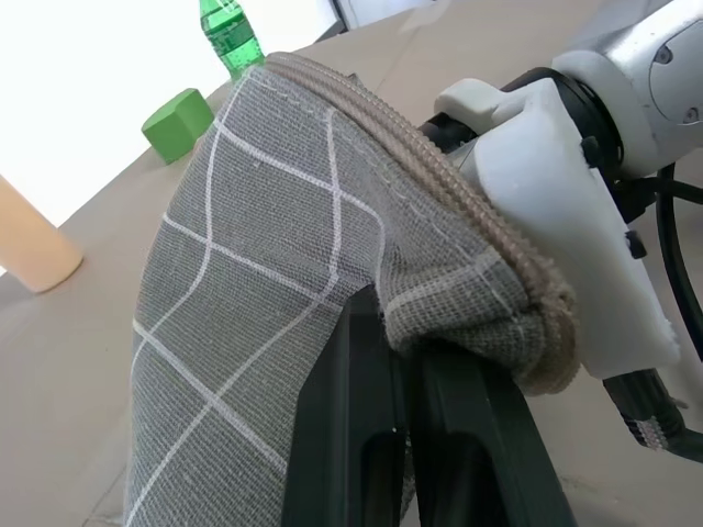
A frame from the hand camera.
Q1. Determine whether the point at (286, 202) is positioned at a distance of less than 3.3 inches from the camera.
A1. No

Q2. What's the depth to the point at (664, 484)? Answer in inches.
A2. About 4.4 inches

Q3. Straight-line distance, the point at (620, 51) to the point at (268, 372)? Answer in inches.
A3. About 5.1 inches

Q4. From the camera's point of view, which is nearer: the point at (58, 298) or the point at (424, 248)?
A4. The point at (424, 248)

